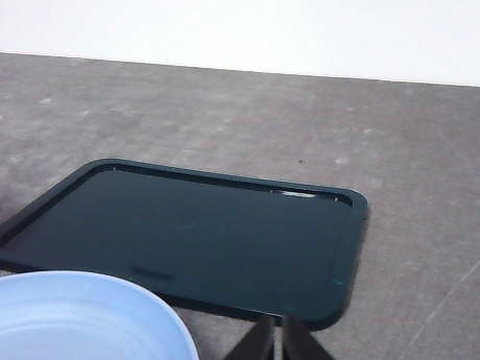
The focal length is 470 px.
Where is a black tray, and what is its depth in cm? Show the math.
Location: (236, 246)
Edges: (21, 211), (353, 262)
Span in pixels = sqrt((353 - 21)**2 + (262 - 211)**2) = 336 px
Real span ~ 26.6 cm
Depth = focal length * real span / span in pixels = 470 * 26.6 / 336 = 37.2 cm
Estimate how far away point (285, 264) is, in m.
0.332
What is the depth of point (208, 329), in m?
0.289
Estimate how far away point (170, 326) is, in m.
0.265
